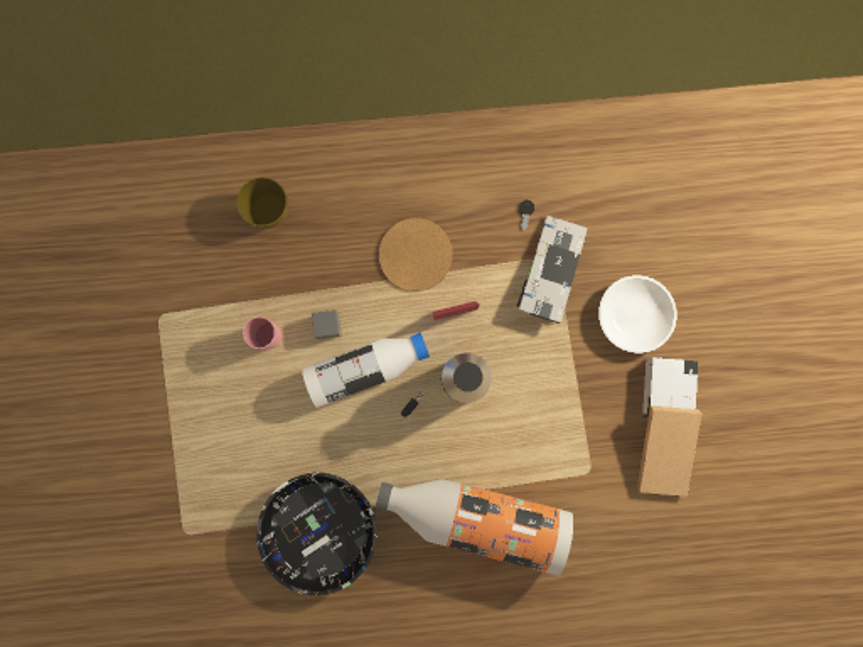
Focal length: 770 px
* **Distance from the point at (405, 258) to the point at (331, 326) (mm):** 119
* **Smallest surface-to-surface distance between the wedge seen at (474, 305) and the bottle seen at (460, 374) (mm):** 49
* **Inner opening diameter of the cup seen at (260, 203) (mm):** 55
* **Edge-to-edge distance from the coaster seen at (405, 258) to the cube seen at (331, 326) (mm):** 70
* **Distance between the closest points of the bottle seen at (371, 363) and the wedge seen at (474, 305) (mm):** 22
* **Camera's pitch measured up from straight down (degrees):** 5
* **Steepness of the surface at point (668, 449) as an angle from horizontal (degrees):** 20
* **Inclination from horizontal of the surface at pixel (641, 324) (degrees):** 1
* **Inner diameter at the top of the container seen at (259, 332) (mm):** 33
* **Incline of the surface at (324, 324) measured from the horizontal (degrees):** 0
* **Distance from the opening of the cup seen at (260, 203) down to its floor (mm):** 39
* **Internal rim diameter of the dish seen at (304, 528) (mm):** 126
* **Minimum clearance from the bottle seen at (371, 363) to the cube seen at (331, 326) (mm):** 22
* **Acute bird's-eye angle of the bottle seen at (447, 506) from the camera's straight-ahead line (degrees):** 75
